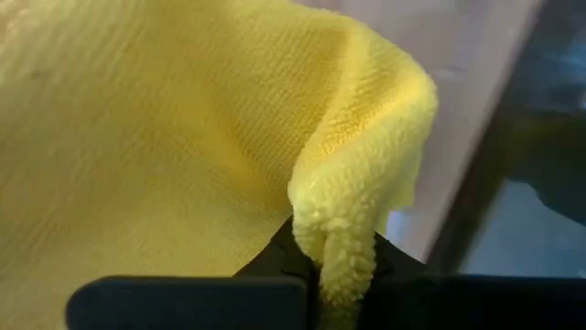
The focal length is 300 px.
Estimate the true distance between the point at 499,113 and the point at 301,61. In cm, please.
9.3 cm.
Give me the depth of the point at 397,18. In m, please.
0.117 m.
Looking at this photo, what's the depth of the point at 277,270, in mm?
61 mm.
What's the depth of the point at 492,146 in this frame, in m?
0.133 m.
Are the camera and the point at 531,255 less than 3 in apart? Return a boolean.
False
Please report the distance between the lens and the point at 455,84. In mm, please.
125 mm.
